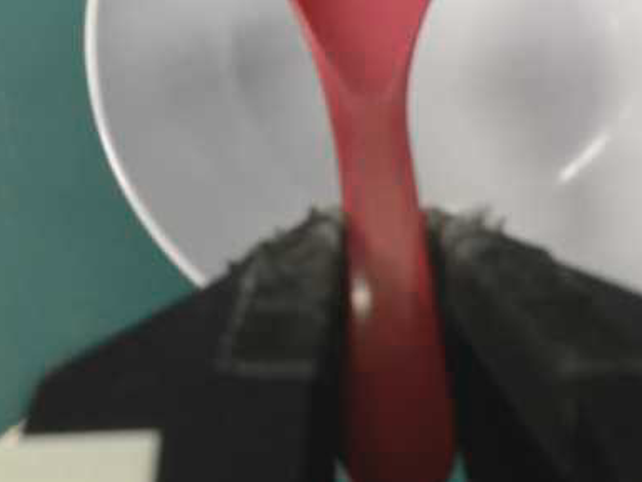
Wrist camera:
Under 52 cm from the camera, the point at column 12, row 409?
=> Yes
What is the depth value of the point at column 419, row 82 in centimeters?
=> Around 27.9 cm
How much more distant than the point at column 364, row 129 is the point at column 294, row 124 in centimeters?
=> Around 11.5 cm
